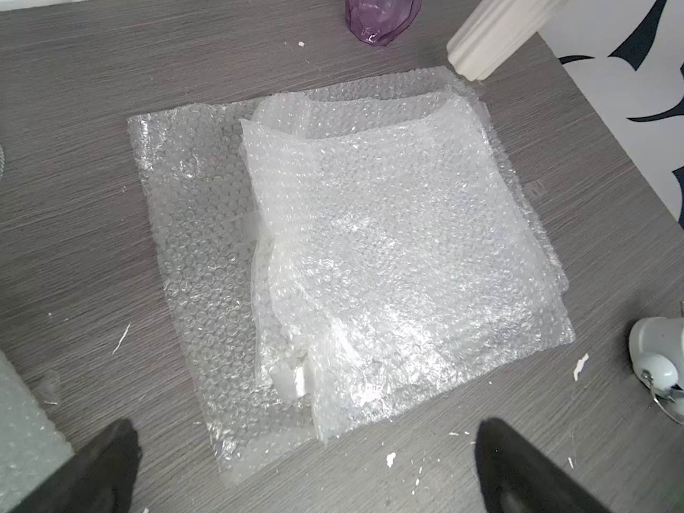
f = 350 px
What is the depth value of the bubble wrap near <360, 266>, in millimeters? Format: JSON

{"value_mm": 337}

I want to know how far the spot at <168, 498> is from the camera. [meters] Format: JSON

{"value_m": 0.250}

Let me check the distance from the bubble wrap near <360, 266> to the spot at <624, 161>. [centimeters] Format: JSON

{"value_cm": 45.9}

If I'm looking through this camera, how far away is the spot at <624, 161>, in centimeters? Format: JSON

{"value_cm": 55.2}

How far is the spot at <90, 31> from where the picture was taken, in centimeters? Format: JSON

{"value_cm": 33.5}

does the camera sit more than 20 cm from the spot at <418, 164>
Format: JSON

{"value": true}

